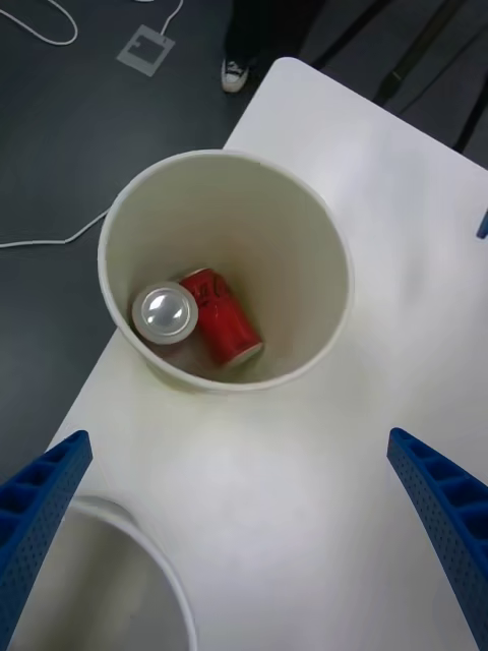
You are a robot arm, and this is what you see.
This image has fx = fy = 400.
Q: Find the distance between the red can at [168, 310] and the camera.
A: about 406mm
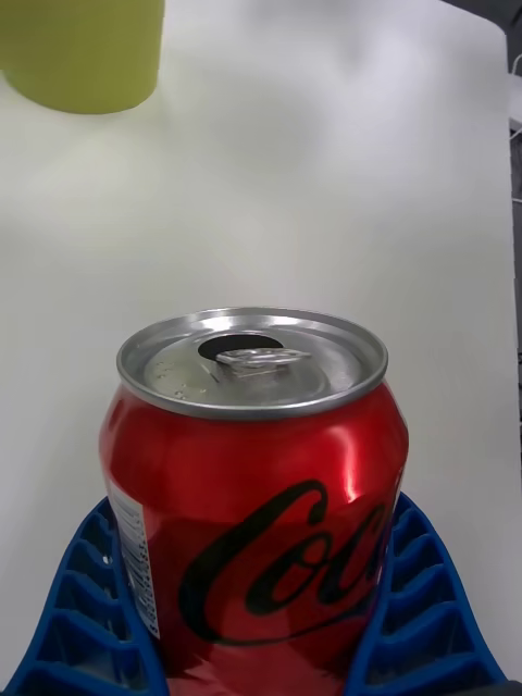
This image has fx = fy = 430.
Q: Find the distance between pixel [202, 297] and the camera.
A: about 352mm
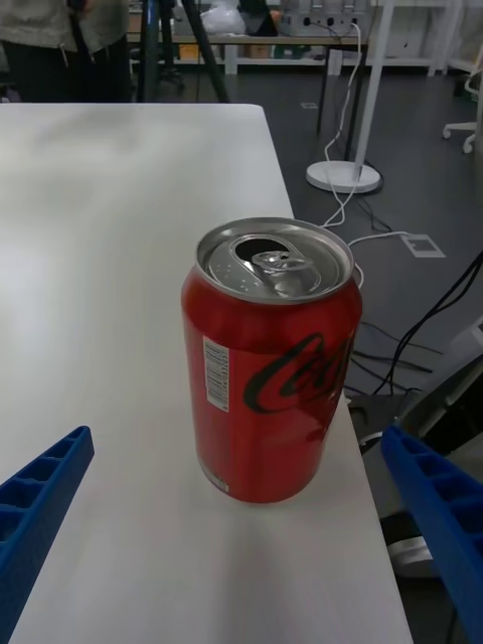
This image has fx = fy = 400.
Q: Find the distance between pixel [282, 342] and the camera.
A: about 121mm
